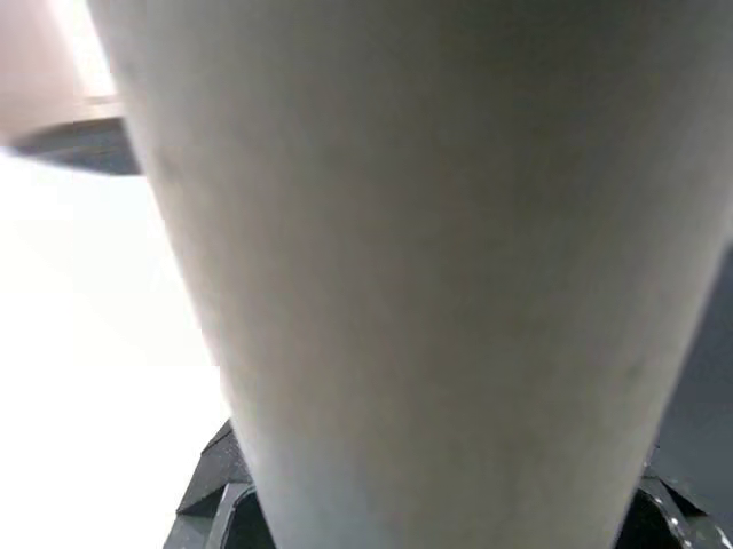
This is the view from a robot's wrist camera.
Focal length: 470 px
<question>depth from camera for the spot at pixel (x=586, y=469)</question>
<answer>5.5 centimetres</answer>
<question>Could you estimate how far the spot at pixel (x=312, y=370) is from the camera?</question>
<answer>4.8 centimetres</answer>
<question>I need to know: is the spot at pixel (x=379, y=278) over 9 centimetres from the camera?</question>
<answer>no</answer>
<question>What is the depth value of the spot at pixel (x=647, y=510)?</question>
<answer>6.3 centimetres</answer>
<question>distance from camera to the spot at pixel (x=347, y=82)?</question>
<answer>3.5 centimetres</answer>
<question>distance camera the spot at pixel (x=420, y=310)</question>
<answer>4.2 centimetres</answer>
